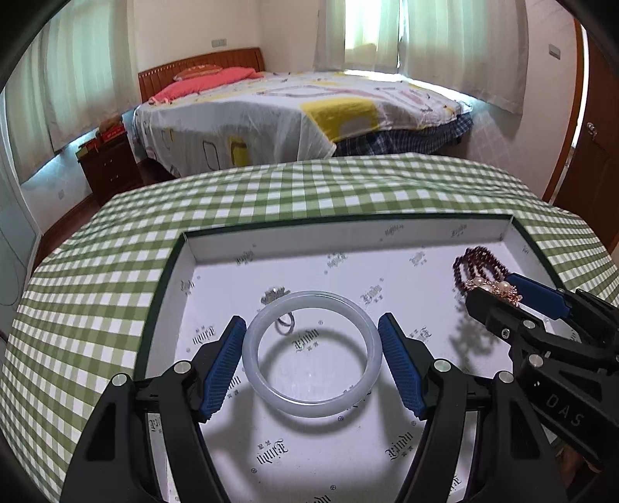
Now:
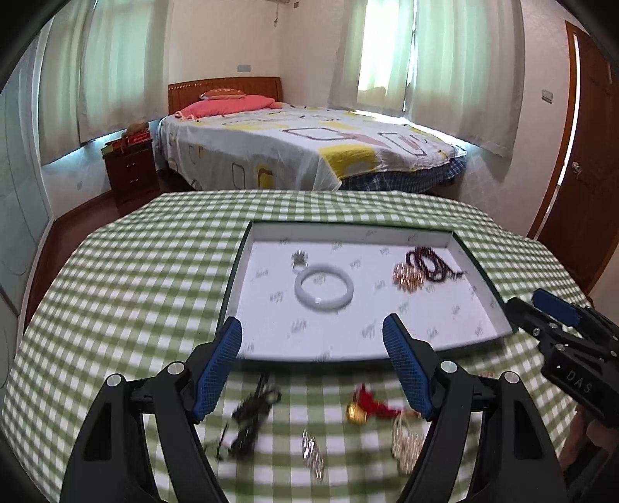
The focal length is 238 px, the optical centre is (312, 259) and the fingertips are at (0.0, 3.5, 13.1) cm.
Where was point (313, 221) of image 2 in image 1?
[293, 218]
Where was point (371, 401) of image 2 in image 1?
out of view
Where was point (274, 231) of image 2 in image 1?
[226, 244]
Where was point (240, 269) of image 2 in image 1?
[166, 320]
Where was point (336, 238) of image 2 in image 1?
[334, 244]
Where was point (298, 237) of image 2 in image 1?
[268, 251]
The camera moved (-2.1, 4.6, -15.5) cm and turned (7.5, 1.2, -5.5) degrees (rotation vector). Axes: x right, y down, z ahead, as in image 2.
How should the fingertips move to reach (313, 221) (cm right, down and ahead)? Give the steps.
In image 1: (293, 218)
Lens distortion: small
With the camera's turn undone = (293, 218) rotated by (-7.5, -1.2, 5.5) degrees = (291, 248)
Disparity in y = 248 − 221 = 27 px
Pixels from centre = 248 − 259 = -11 px
Depth = (focal length × move down − pixels from centre × move ahead) / disparity = (238 × 4.6 − (-11) × (-15.5)) / 27 = (1094.8 − 170.5) / 27 = 924.3 / 27 = 34.2 cm
Right of the camera ≈ 0.0 cm
Down from the camera ≈ -5.4 cm
Offset = (right, down, depth) − fingertips = (0.0, -5.4, 34.2) − (0.0, 3.5, 13.1) = (0.0, -8.9, 21.1) cm
Between the fingers? no
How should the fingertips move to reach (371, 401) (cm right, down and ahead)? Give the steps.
In image 1: out of view, so can't triangulate
Depth ≈ 17.3 cm
Right of the camera ≈ 5.1 cm
Down from the camera ≈ 12.2 cm
Offset = (right, down, depth) − fingertips = (5.1, 12.2, 17.3) − (0.0, 3.5, 13.1) = (5.1, 8.7, 4.2) cm
Between the fingers? no
